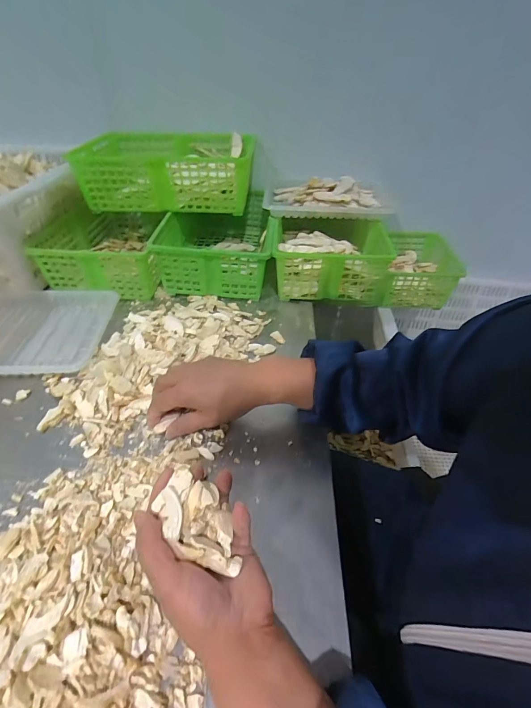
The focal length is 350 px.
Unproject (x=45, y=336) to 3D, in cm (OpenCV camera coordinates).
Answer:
(-36.9, -3.0, 58.0)

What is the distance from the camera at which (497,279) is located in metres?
0.97

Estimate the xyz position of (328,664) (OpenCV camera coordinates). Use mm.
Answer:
(52, 256, 285)

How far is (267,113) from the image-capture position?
620 millimetres

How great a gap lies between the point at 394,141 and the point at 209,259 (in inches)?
18.27

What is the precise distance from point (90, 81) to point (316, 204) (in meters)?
0.55

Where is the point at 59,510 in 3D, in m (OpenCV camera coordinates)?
(-0.214, 0.163, 0.360)

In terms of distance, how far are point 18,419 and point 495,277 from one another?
1133 mm

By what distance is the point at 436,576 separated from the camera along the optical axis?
0.772 feet

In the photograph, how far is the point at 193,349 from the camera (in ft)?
1.76

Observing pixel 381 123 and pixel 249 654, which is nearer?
pixel 249 654

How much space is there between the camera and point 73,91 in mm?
773

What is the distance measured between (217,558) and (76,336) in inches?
17.58

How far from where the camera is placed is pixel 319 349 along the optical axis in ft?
1.26

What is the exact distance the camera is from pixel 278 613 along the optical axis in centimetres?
30.9

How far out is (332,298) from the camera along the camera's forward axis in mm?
665

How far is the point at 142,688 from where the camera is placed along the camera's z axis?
260mm

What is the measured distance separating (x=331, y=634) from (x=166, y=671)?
13.8cm

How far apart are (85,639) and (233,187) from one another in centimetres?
69.2

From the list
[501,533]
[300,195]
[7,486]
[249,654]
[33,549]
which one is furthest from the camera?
[300,195]

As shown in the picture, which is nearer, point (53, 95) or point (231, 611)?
point (231, 611)

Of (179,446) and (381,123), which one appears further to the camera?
(381,123)

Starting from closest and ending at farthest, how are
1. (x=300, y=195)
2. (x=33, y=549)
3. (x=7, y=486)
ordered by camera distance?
(x=33, y=549), (x=7, y=486), (x=300, y=195)
